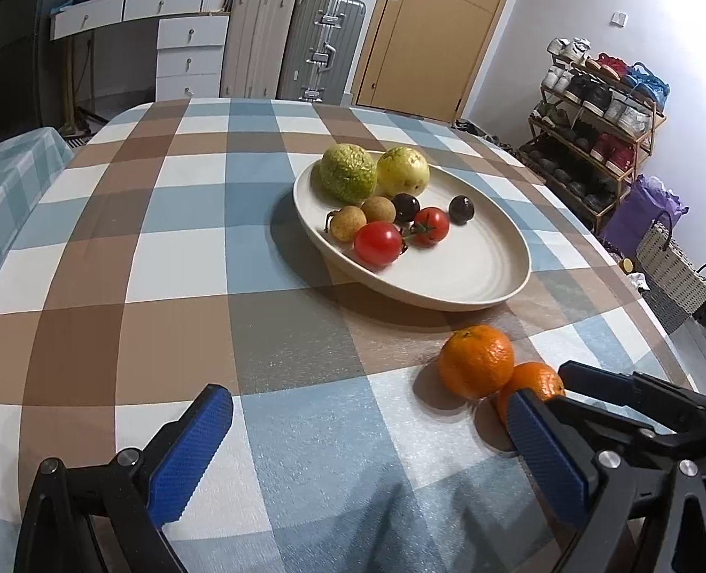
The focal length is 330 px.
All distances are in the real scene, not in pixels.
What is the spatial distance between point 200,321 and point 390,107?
2.80 m

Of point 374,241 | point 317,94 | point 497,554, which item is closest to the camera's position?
point 497,554

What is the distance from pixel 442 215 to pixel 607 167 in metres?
1.71

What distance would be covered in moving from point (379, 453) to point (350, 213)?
0.18 metres

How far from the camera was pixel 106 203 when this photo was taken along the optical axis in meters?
0.25

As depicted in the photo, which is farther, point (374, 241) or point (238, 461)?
point (374, 241)

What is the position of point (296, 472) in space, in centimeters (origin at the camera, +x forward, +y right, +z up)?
(14.4, -2.9, -9.3)

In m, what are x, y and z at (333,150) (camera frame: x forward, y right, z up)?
(0.286, -0.019, 0.126)

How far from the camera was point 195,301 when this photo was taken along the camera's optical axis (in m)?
0.20

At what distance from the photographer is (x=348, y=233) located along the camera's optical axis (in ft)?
0.84

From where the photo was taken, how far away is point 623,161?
1207 millimetres

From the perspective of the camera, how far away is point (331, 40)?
1484 mm

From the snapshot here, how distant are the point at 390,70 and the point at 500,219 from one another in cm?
254.3

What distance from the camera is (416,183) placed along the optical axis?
311 mm

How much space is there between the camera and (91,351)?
6.06 inches

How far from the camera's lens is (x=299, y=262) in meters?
0.25

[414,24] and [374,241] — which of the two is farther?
[414,24]

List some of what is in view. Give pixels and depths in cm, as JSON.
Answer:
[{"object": "checked tablecloth", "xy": [281, 300], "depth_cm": 22.0}, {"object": "yellow-green guava", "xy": [403, 172], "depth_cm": 30.7}, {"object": "door", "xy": [431, 28], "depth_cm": 197.3}, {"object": "bumpy green fruit", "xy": [348, 172], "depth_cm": 28.0}]
